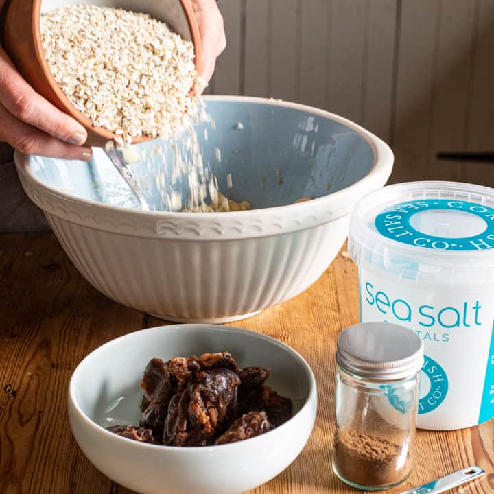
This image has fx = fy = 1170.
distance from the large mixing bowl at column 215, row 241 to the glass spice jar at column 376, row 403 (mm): 165
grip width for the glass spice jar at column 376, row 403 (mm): 47
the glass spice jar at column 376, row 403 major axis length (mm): 96
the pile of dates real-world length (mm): 107
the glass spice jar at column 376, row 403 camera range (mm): 674
